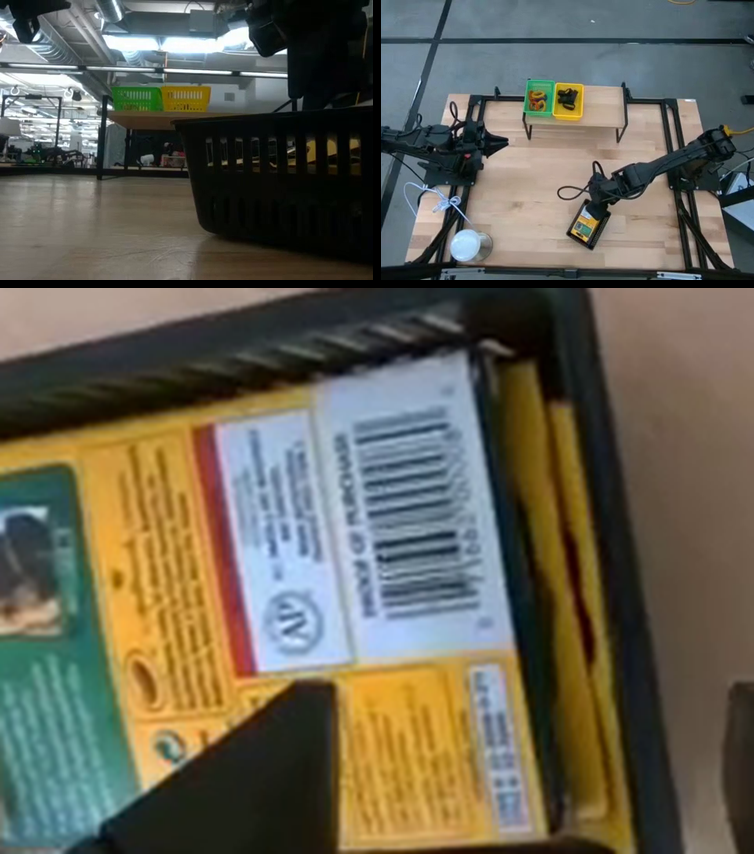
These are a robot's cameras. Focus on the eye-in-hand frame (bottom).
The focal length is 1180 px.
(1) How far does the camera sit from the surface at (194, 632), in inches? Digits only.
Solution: 6.9
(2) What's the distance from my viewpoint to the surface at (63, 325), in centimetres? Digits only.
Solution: 22.2
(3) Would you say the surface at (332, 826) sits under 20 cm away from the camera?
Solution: Yes.
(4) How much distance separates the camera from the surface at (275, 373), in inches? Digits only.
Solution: 6.4
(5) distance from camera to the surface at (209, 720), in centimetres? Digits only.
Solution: 17.7
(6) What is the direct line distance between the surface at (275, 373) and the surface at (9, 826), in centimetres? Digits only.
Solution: 8.9
